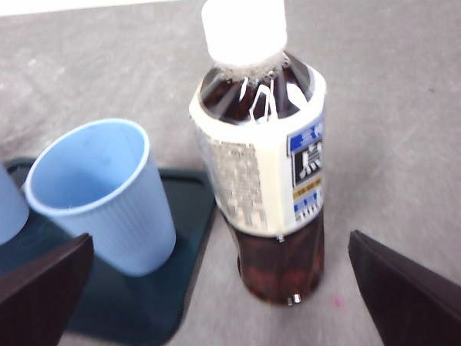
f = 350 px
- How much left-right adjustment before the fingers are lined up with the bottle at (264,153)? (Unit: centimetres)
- Right by 1.8 cm
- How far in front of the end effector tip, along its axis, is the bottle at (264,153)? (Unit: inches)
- 1.2 in
